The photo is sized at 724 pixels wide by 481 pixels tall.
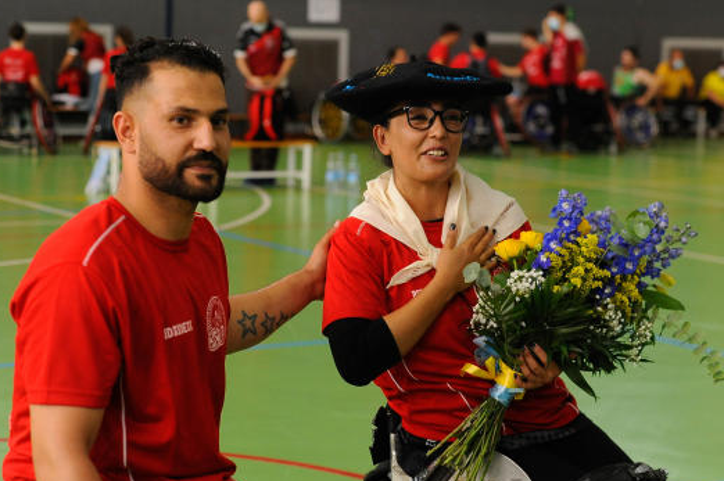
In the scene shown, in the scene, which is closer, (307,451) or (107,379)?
(107,379)

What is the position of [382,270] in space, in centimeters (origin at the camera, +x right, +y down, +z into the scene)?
(5, 7, 320)

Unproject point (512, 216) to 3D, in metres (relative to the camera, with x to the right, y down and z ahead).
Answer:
(0.37, -0.06, 3.29)

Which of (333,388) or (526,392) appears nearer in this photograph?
(526,392)

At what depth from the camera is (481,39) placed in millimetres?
19052

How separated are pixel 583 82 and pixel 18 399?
18.8 meters

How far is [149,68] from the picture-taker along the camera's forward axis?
2551 mm

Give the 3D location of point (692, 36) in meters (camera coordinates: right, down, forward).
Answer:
(6.56, -4.04, 26.77)

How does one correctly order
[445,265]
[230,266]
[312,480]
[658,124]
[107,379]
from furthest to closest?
1. [658,124]
2. [230,266]
3. [312,480]
4. [445,265]
5. [107,379]

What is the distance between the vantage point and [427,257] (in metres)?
3.19

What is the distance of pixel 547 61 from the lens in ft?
65.6

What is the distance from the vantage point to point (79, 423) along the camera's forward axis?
89.3 inches

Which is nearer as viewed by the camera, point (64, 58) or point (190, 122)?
point (190, 122)

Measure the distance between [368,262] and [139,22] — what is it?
19.5 m

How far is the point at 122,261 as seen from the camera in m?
2.43

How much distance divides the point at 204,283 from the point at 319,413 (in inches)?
121

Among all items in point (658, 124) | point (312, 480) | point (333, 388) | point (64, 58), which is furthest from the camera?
point (658, 124)

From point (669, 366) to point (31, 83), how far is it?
43.8 feet

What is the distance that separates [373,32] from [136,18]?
4.28m

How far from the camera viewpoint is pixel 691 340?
308 cm

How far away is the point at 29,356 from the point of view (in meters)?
2.30

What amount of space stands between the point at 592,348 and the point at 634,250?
235 millimetres

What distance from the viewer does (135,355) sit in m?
2.44
